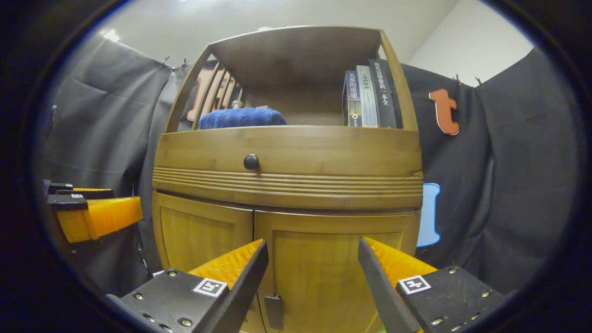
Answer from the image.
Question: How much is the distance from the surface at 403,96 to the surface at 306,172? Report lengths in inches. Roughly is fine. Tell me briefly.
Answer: About 11 in.

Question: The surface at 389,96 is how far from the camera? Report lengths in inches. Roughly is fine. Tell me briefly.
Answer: It's roughly 15 in from the lens.

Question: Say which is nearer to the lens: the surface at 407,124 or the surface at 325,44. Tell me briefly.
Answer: It's the surface at 407,124.

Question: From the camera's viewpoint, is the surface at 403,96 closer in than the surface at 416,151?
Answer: no

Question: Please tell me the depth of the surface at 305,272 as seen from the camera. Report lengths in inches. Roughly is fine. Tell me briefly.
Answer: That's 10 in.

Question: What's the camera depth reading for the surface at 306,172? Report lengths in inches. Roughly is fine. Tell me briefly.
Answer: That's 11 in.

